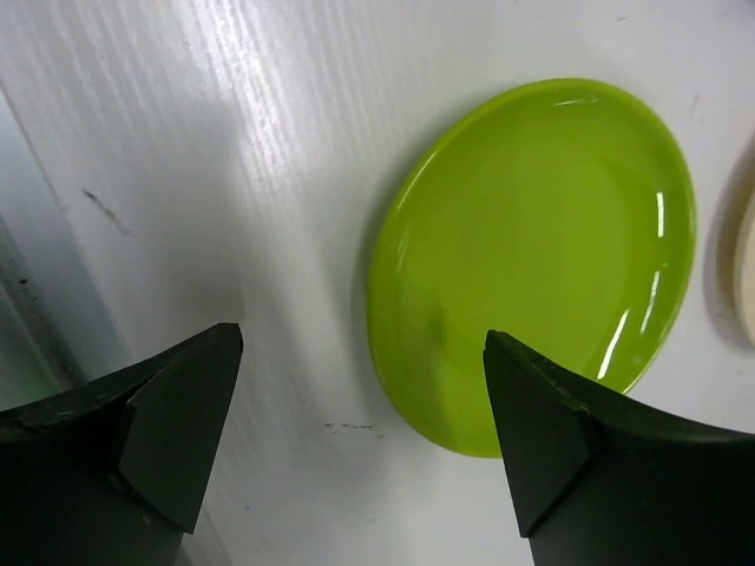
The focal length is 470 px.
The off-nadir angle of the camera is 26°.
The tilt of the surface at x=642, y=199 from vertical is 71°.
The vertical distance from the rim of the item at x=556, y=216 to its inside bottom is 13 mm.
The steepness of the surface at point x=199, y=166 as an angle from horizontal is 0°.
